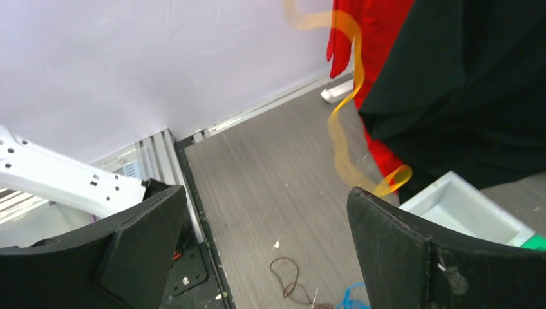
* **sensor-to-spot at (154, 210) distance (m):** 0.110
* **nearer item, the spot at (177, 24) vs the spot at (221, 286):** spot at (221, 286)
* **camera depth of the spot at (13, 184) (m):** 0.321
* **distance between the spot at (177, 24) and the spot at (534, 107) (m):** 0.616
